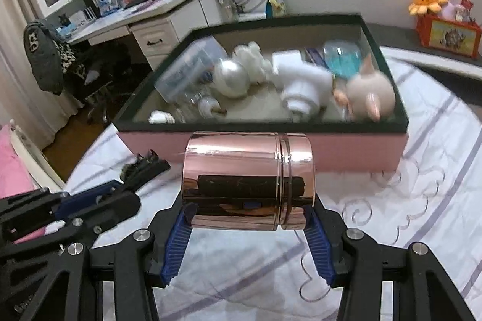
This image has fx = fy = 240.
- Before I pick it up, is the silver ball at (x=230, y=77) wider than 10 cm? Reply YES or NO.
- NO.
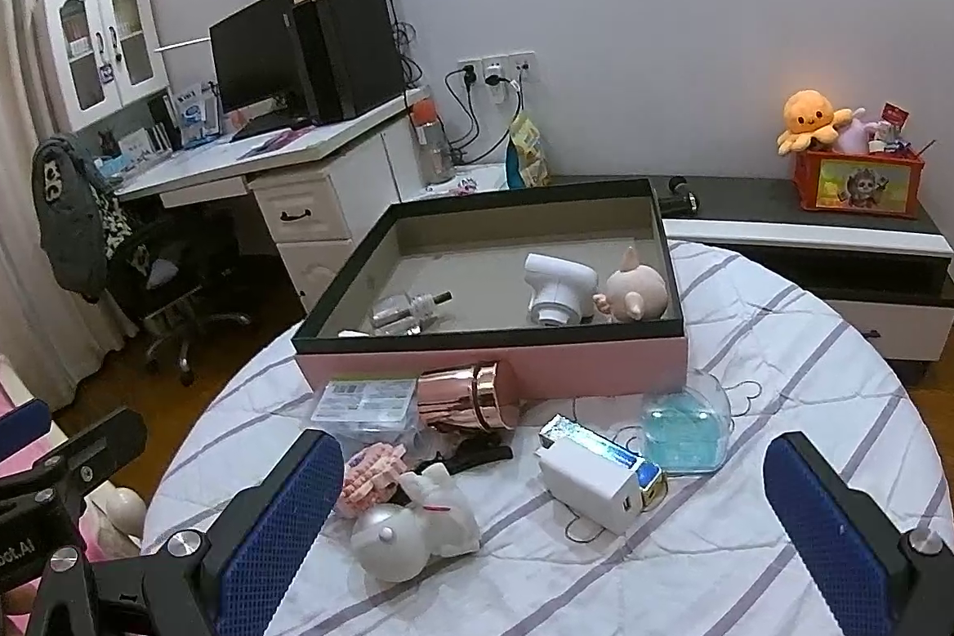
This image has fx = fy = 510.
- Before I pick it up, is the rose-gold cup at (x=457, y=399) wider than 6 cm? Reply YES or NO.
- NO.
